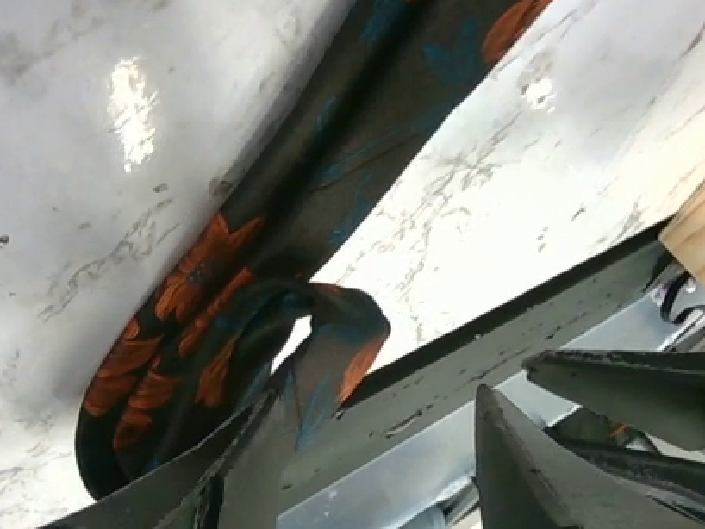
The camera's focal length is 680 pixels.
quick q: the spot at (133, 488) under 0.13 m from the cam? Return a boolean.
true
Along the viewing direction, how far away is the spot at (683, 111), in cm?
about 27.7 cm
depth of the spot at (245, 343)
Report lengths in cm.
about 17.4 cm
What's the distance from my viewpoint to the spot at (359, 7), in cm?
about 12.8 cm
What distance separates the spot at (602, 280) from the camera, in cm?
about 43.1 cm
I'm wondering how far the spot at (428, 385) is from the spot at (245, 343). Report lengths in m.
about 0.219 m
